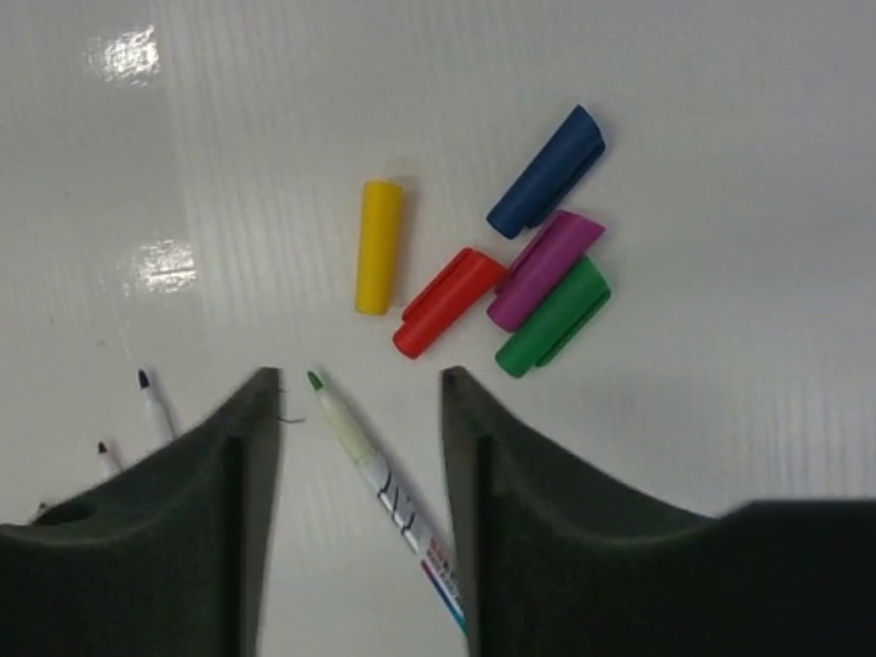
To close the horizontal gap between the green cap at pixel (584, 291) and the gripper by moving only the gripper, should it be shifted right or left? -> right
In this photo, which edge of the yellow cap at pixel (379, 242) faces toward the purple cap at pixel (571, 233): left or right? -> right
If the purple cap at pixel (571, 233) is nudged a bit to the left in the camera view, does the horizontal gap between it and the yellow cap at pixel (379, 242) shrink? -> yes
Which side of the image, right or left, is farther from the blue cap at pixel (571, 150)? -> left
